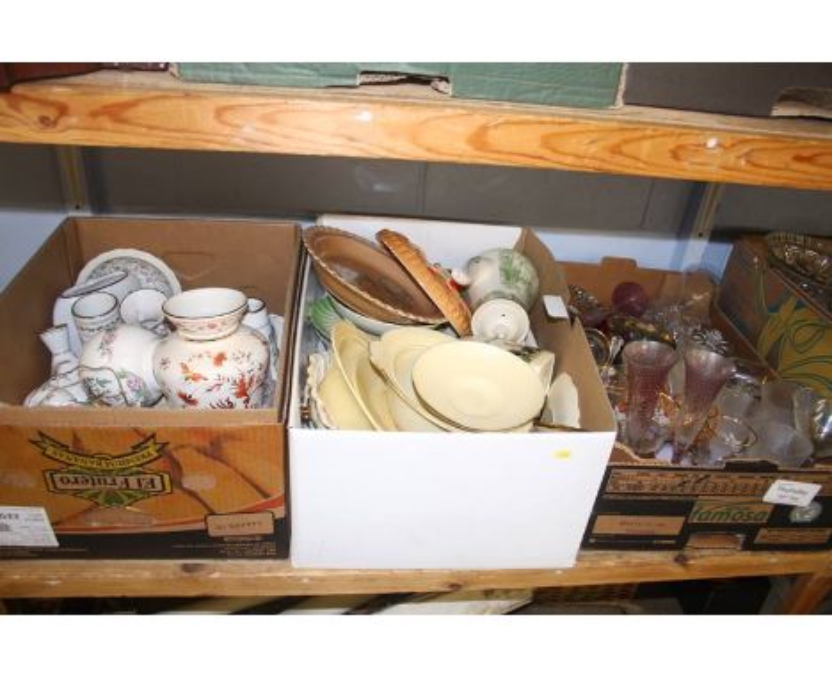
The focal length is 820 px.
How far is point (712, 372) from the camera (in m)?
1.092
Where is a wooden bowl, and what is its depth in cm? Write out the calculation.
Location: (367, 278)
Edge pixels: (303, 233), (441, 322)
Apparent size = sqrt((441 - 303)^2 + (322 - 233)^2) = 164 px
Real size ≈ 24.4 cm
Distance = focal length * real size / apparent size = 820 * 24.4 / 164 = 122.0 cm
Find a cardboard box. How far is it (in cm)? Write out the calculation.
Location: (438, 77)
Edge pixels: (175, 70), (616, 84)
Apparent size = sqrt((616 - 175)^2 + (84 - 70)^2) = 441 px
Real size ≈ 46.6 cm
Distance = focal length * real size / apparent size = 820 * 46.6 / 441 = 86.6 cm
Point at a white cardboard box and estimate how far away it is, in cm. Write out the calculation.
Location: (448, 468)
Edge pixels: (356, 567), (566, 290)
Apparent size = sqrt((566 - 356)^2 + (567 - 290)^2) = 348 px
Real size ≈ 42.4 cm
Distance = focal length * real size / apparent size = 820 * 42.4 / 348 = 99.9 cm
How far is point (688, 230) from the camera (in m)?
1.455
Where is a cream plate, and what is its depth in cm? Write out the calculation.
Location: (479, 386)
Edge pixels: (413, 368), (543, 404)
Apparent size = sqrt((543 - 413)^2 + (404 - 368)^2) = 135 px
Real size ≈ 17.4 cm
Distance = focal length * real size / apparent size = 820 * 17.4 / 135 = 105.7 cm
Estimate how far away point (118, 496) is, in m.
0.961
